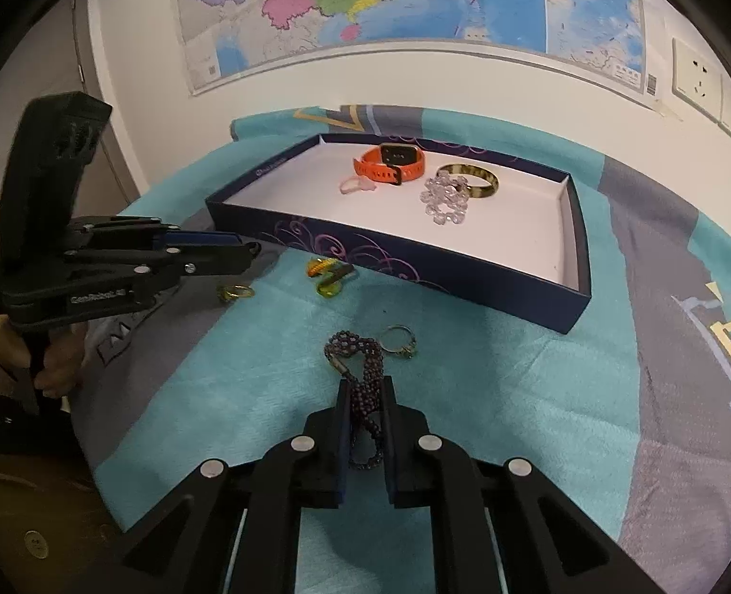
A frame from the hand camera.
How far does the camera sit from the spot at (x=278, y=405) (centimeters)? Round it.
That's 13 cm.
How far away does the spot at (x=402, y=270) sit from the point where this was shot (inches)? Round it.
Roughly 7 in from the viewpoint.
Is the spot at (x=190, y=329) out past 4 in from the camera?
Yes.
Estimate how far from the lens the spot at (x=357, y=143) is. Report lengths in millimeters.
Close to 318 mm.
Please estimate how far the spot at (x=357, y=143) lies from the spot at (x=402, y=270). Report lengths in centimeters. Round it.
Straight line: 23 cm.
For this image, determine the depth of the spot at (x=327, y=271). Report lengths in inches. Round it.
Estimated at 7 in.
